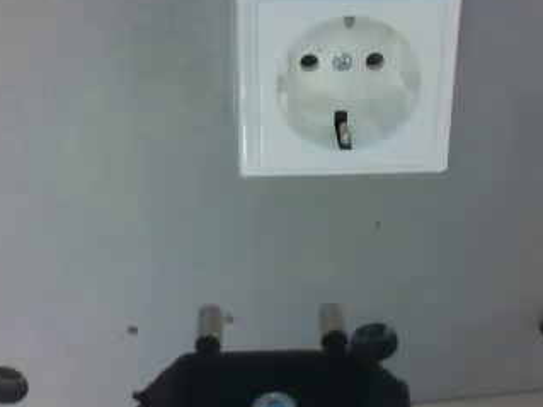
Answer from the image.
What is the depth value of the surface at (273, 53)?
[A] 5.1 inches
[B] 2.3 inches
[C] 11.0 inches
[C] 11.0 inches

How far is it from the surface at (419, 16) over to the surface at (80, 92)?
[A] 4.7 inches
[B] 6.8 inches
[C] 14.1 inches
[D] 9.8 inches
[A] 4.7 inches

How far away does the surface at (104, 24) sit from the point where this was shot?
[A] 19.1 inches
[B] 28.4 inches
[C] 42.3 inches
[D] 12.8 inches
[D] 12.8 inches

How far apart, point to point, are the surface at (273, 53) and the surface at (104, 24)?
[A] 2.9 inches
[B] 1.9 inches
[A] 2.9 inches

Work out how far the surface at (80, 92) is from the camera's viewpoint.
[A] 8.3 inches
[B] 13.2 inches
[B] 13.2 inches

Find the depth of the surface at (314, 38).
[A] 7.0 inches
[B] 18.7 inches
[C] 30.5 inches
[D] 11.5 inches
[D] 11.5 inches

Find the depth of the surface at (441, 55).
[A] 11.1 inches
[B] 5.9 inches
[A] 11.1 inches

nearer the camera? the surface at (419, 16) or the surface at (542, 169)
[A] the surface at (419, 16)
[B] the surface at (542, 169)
[A] the surface at (419, 16)

